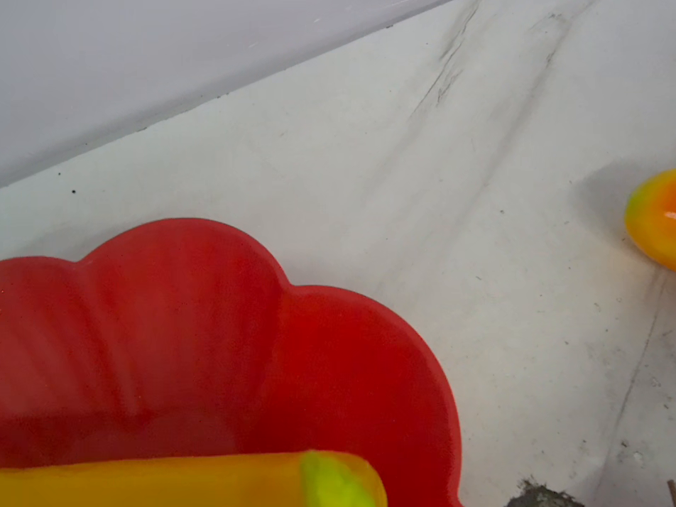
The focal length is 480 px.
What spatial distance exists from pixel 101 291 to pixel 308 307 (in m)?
0.09

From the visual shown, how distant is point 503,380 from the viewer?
0.678 ft

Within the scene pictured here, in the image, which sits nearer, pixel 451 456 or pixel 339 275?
pixel 451 456

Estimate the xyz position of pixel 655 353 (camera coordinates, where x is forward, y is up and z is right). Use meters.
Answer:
(0.208, -0.042, 0.141)

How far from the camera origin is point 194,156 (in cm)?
28.6

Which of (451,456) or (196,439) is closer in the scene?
(451,456)

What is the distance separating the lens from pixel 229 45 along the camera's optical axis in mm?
331

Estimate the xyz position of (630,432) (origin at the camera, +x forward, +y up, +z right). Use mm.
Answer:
(192, -70, 121)

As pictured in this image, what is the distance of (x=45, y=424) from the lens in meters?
0.20

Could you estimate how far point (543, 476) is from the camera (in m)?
0.18

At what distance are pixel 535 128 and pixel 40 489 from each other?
283 millimetres

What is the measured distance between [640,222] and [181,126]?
9.89 inches

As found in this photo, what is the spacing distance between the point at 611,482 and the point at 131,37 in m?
0.33

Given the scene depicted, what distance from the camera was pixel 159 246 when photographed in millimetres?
194

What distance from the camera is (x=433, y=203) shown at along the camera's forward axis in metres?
0.26

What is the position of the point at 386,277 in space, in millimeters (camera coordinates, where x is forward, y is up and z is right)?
(237, -12, 24)

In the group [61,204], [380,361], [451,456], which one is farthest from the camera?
[61,204]

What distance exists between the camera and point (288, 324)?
181 millimetres

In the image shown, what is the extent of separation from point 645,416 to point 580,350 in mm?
35

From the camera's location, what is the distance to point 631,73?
11.73 inches

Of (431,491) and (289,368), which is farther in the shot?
(289,368)

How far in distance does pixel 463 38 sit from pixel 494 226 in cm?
14.0

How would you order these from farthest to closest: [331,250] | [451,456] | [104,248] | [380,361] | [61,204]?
[61,204] → [331,250] → [104,248] → [380,361] → [451,456]
